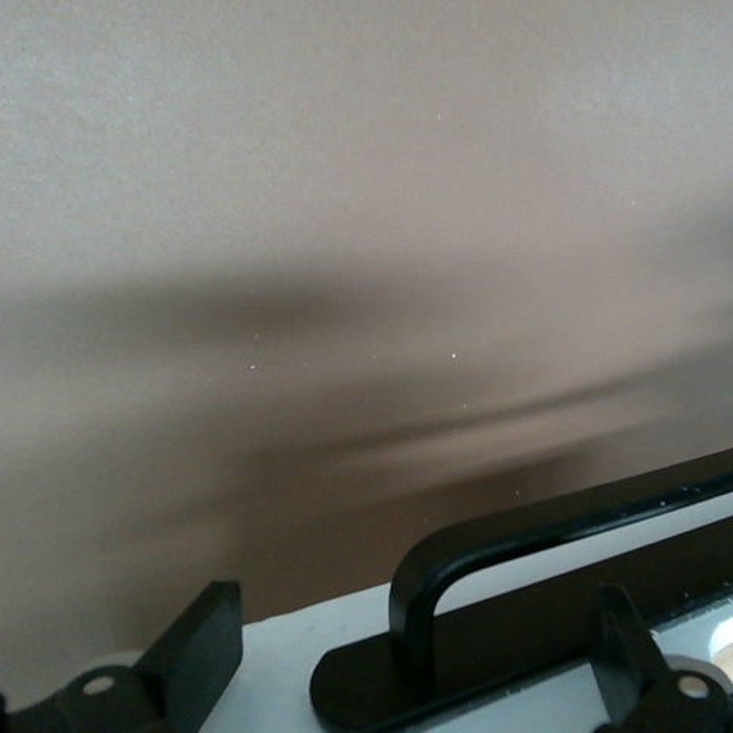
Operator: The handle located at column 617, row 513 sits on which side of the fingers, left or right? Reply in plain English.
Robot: For alignment with the handle located at column 617, row 513, the direction of travel is right.
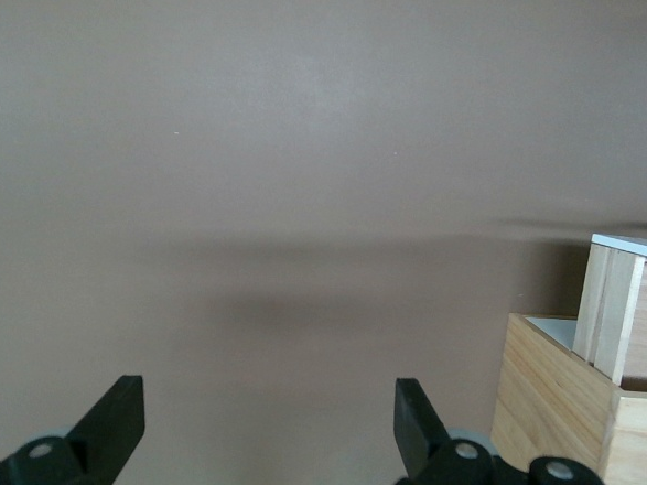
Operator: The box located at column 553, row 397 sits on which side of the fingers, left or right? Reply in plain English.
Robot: For alignment with the box located at column 553, row 397, the direction of travel is right.
